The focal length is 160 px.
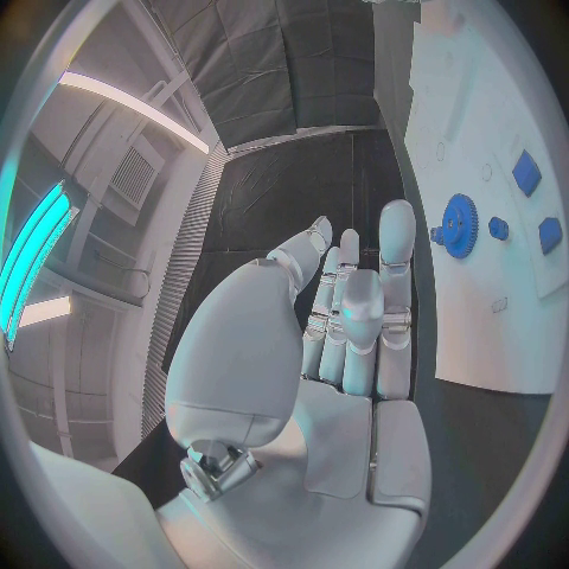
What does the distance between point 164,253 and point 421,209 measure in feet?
6.035

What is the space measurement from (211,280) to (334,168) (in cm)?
98.3

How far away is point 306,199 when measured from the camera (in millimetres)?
895

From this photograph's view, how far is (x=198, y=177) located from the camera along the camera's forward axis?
1444 mm

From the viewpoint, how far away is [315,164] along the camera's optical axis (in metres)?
0.938

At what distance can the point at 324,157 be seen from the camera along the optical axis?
0.931 meters

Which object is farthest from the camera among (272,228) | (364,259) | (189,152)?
(189,152)

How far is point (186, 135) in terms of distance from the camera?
127.3cm

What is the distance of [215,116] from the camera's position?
92.1 cm

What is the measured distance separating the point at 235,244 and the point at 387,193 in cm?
94.6

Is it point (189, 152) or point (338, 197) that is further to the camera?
point (189, 152)

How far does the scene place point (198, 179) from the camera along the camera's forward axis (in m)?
1.449

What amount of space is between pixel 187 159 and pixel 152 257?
109.6 cm

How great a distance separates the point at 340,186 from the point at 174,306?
1.362 meters

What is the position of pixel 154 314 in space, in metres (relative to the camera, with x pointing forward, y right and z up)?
(1.171, -1.223, -0.216)

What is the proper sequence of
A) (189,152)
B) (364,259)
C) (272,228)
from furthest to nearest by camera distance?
(189,152)
(272,228)
(364,259)

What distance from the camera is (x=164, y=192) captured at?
152.7 centimetres

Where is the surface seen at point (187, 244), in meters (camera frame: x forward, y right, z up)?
(1.212, -0.860, 0.280)

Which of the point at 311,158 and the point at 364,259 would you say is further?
the point at 311,158

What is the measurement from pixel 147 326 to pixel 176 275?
552mm

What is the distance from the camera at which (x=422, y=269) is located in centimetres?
22.9

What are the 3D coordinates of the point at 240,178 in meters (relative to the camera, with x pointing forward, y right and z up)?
(1.173, -0.392, 0.700)
